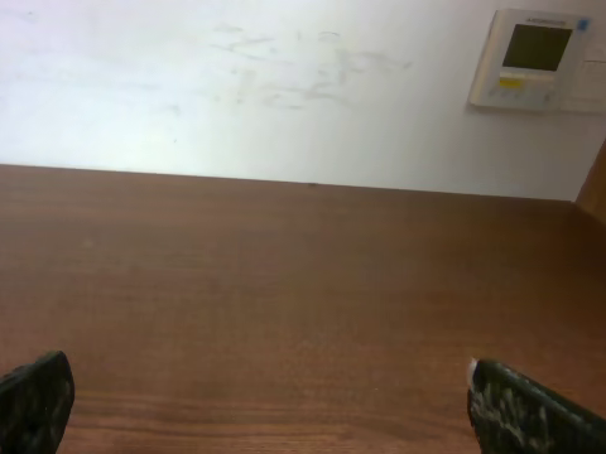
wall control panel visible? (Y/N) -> Y
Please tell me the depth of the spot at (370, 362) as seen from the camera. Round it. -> 33 cm
